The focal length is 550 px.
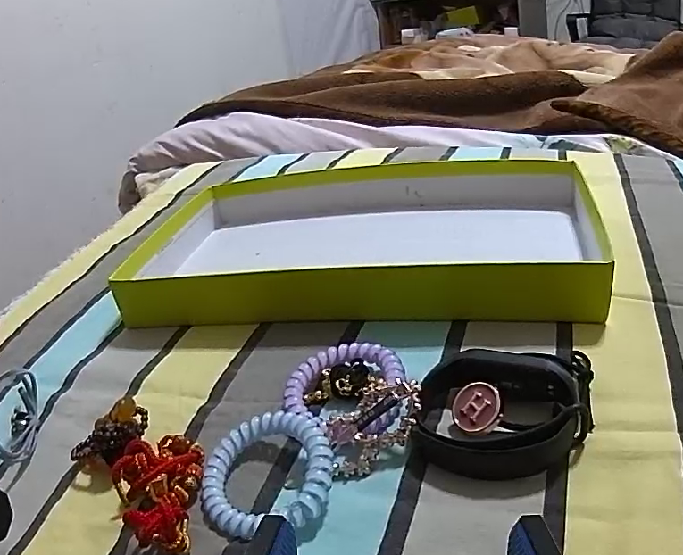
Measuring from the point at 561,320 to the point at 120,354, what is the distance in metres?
0.24

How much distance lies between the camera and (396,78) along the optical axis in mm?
935

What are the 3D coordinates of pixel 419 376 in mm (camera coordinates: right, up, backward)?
(34, -42, -233)

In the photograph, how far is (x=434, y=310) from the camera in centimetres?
26.4

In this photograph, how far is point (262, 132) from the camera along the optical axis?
78.8 cm

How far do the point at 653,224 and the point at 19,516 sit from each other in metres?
0.40

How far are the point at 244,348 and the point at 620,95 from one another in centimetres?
65.3

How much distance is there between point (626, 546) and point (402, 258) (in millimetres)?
217

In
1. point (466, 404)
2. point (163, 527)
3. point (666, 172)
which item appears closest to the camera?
point (163, 527)

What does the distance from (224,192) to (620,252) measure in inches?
11.50

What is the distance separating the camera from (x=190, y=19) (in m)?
1.60

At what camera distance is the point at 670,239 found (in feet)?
1.01

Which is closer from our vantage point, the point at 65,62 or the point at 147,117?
the point at 65,62

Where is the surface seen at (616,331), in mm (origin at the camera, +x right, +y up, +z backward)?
(130, -22, -237)

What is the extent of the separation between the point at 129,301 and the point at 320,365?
13.9 centimetres

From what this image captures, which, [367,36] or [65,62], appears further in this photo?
[367,36]

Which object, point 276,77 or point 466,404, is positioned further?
point 276,77

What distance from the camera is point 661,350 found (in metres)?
0.22

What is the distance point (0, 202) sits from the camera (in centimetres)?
119.4

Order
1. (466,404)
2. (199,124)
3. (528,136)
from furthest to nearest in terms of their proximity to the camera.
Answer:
(199,124) > (528,136) > (466,404)

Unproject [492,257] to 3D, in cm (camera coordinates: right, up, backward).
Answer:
(8.7, 1.3, -31.3)

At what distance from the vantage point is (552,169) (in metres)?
0.36

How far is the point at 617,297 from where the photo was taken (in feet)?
0.85
